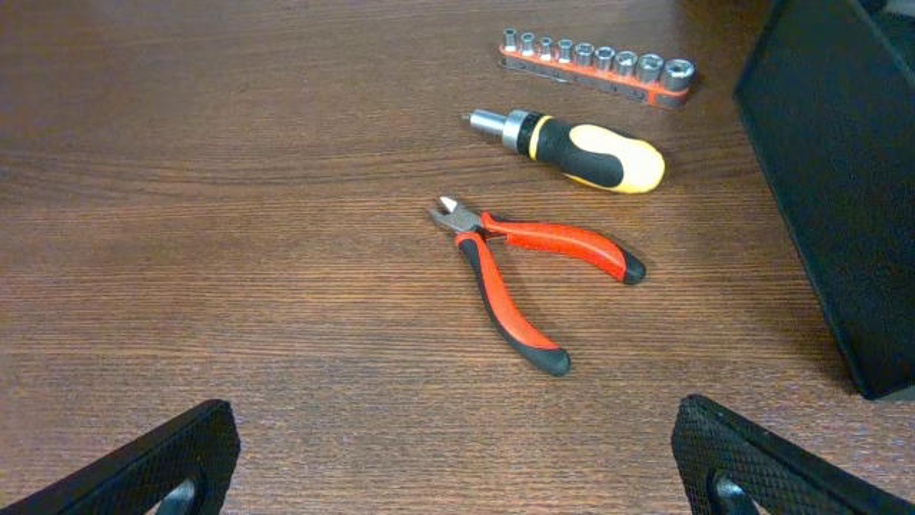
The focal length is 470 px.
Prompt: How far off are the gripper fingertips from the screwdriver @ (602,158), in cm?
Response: 17.1 cm

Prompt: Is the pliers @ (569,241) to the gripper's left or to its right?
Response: right

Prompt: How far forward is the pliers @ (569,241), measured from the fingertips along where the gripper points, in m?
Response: 0.132 m

